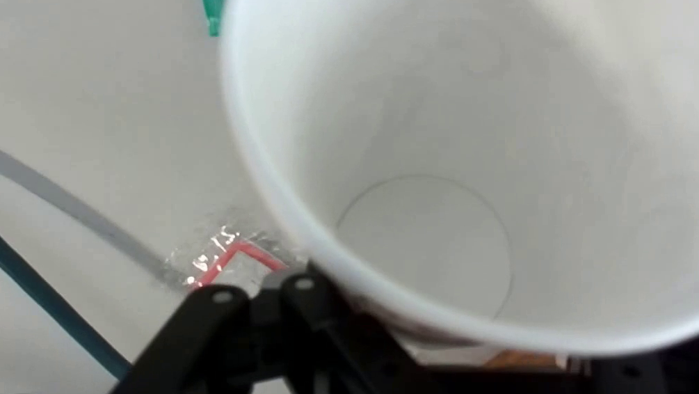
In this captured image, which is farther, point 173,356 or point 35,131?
point 35,131

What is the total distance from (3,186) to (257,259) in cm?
11.9

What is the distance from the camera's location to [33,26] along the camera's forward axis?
0.195 m

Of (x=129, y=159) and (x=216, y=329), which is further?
(x=129, y=159)

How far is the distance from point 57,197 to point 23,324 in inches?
3.22

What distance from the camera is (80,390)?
0.931ft

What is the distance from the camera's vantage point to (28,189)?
226 millimetres

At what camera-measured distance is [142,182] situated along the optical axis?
0.749 ft

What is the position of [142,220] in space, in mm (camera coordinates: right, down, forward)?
(-98, 11, 237)

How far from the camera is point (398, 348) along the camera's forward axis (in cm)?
9.3

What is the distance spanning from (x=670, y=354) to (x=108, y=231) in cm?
22.4

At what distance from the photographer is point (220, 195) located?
23.4 centimetres

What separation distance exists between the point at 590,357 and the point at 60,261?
23.8cm

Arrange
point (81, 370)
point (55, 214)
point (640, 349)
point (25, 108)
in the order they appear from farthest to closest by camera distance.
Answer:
point (81, 370), point (55, 214), point (25, 108), point (640, 349)

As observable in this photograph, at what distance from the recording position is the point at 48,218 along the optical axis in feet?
0.766

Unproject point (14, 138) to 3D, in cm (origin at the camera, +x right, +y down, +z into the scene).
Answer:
(-14.4, -2.5, 21.5)

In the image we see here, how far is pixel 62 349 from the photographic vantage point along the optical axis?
0.269 m

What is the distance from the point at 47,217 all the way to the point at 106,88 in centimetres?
7.2

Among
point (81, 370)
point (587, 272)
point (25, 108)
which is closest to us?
point (587, 272)

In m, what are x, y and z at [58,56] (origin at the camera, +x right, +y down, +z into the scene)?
(-0.117, -0.057, 0.201)

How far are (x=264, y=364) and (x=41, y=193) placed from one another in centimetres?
16.9

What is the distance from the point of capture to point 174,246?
24.5cm

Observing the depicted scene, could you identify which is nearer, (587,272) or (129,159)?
(587,272)
